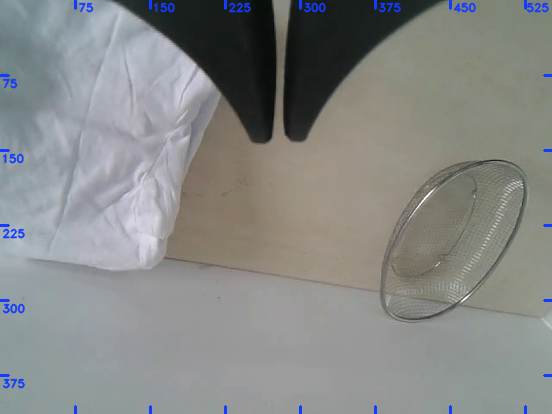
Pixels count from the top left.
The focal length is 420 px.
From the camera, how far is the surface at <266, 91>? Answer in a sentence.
The camera is 0.090 meters from the surface at <266, 91>.
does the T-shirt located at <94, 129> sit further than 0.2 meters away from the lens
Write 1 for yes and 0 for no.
1
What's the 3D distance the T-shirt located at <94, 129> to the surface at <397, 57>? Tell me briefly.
About 0.359 meters apart.
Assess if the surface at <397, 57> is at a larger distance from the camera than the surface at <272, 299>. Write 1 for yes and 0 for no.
0
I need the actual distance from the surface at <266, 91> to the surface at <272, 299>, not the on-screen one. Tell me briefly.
Roughly 0.564 meters in a straight line.
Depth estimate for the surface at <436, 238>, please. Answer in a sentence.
The camera is 0.746 meters from the surface at <436, 238>.
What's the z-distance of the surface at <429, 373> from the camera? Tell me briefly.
Maybe 0.641 meters.
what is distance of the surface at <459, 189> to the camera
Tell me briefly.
Approximately 0.687 meters.
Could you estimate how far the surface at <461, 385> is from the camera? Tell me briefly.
About 0.650 meters.
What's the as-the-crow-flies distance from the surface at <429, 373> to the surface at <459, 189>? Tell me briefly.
About 0.291 meters apart.
